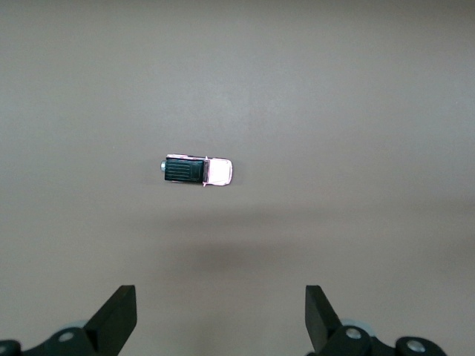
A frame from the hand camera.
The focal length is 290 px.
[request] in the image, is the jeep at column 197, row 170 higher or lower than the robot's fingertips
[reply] higher
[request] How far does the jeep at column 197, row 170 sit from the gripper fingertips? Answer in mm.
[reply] 383
